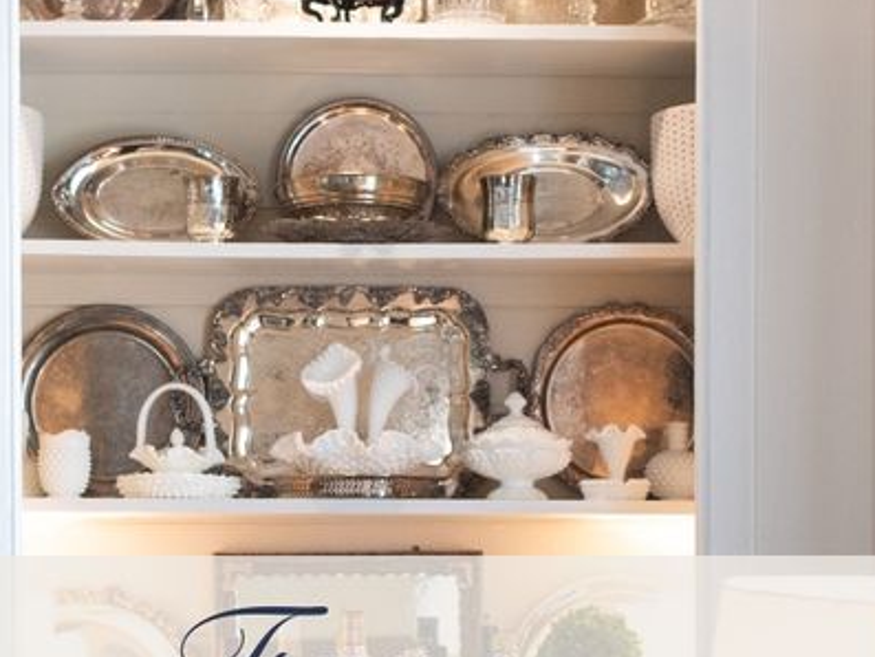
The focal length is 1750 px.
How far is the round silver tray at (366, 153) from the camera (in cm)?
276.2
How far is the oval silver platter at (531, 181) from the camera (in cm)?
273.2
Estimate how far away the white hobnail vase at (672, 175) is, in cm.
259.4
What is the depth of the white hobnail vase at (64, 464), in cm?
261.9
